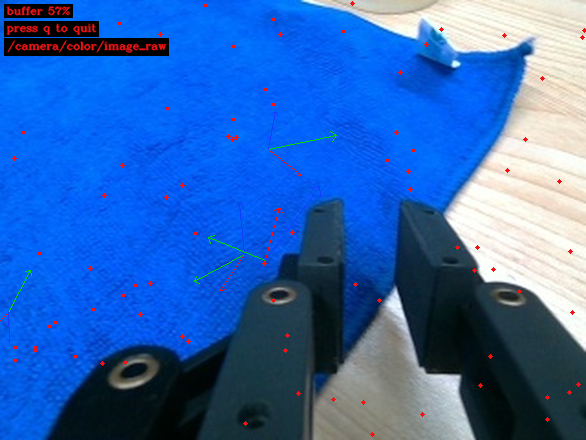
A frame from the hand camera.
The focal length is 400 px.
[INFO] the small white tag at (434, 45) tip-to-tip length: 0.024 metres
